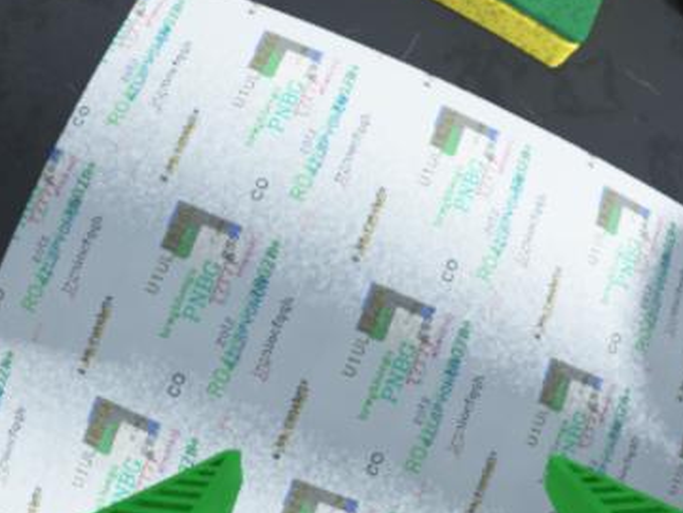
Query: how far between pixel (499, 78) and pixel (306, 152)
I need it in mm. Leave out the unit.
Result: 82
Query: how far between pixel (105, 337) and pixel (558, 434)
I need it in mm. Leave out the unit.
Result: 164
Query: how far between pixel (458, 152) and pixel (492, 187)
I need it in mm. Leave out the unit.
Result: 18
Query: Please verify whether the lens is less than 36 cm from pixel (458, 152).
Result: yes
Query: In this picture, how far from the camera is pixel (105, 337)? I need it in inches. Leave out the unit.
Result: 7.6
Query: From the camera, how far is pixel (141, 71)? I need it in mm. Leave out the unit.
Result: 209
